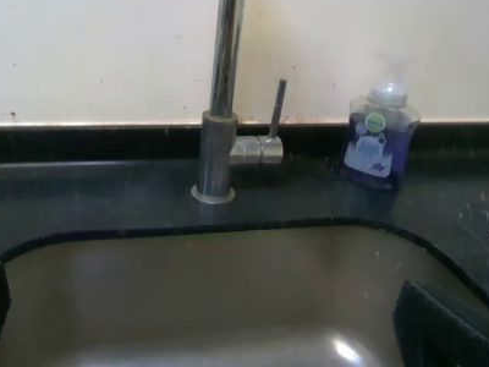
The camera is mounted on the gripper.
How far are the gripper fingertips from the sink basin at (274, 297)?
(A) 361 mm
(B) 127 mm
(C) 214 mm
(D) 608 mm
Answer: A
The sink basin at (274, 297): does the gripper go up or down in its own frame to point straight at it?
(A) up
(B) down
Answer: B
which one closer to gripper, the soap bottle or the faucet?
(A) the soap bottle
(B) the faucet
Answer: B
